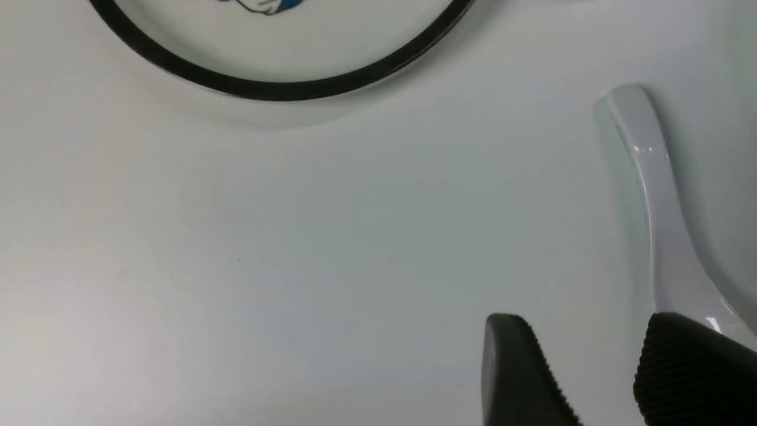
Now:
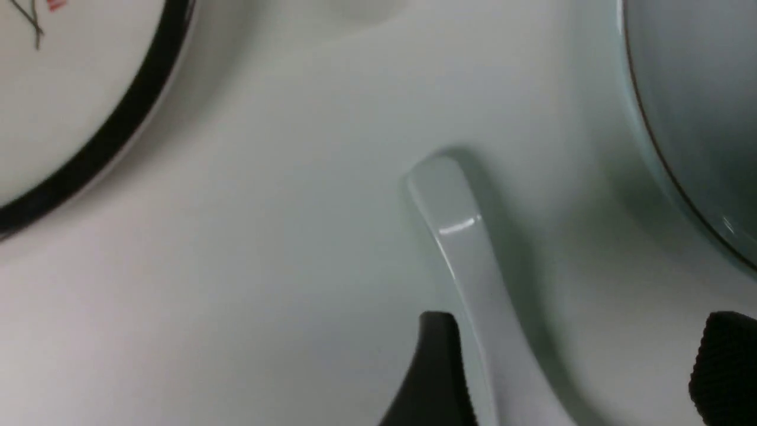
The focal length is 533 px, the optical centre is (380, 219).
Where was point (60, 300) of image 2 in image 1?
[360, 149]
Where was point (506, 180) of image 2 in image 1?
[671, 111]
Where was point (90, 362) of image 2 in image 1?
[373, 194]
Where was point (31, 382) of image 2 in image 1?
[332, 201]
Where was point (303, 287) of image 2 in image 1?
[521, 164]
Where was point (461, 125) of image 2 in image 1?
[642, 70]
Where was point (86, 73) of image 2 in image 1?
[411, 1]
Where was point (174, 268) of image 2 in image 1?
[437, 139]
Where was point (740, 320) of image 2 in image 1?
on the gripper
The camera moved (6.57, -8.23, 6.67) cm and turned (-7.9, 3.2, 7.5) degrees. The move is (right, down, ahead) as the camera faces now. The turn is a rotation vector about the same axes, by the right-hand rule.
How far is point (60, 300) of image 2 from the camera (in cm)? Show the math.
In image 1: (360, 149)
Lens distortion: small
Corrected for the turn = (360, 149) rotated by (7.9, -3.2, -7.5) degrees = (315, 77)
Shift in x = 315 - 60 = 255 px
Pixels from centre = 315 - 380 = -65 px
Depth = (focal length * move right - pixels from centre * move ahead) / shift = (533 * 6.57 - (-65) * 6.67) / 255 = (3501.81 - (-433.55)) / 255 = 3935.36 / 255 = 15.4 cm
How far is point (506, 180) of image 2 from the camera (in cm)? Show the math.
In image 1: (671, 111)
Lens distortion: small
Corrected for the turn = (671, 111) rotated by (7.9, -3.2, -7.5) degrees = (624, 0)
Shift in y = 0 - 180 = -180 px
Pixels from centre = 0 - 219 = -219 px
Depth = (focal length * move down - pixels from centre * move ahead) / shift = (533 * (-8.23) - (-219) * 6.67) / (-180) = (-4386.59 - (-1460.73)) / (-180) = -2925.86 / (-180) = 16.3 cm
